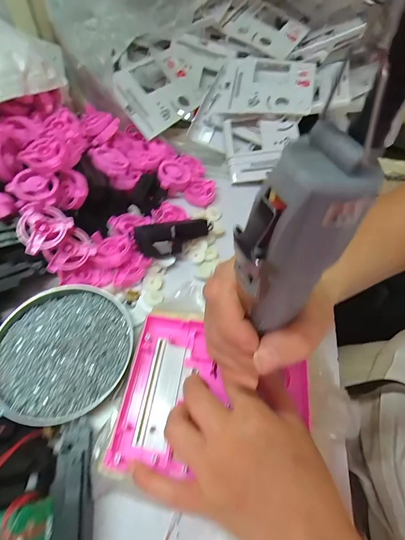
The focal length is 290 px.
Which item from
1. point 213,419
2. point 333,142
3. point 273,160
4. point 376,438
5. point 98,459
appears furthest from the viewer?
point 273,160

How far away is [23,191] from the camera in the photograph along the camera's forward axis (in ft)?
1.118

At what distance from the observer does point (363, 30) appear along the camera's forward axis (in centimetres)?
50.0

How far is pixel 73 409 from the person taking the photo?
0.893 ft

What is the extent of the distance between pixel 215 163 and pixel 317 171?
43.7cm

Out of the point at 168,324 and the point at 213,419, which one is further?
the point at 168,324

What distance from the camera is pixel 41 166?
352 mm

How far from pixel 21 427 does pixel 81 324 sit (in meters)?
0.100

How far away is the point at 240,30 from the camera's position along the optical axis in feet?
1.710

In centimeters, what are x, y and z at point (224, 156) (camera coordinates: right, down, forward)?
(3.8, -19.3, 49.8)

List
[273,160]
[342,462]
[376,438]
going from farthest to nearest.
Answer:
[273,160]
[376,438]
[342,462]

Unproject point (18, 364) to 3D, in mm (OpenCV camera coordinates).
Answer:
(-177, 91, 282)

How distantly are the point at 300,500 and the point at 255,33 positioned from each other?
668 mm

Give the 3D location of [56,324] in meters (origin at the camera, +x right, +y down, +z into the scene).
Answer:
(-0.147, 0.055, 0.297)

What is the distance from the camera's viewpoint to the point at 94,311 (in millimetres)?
326

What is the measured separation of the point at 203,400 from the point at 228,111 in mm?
438

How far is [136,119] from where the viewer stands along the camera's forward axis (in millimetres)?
463

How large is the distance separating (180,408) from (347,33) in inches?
24.92

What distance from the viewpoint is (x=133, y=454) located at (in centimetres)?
24.1

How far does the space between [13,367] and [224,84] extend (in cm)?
51.1

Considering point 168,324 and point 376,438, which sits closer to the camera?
point 168,324

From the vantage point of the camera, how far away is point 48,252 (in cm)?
32.5
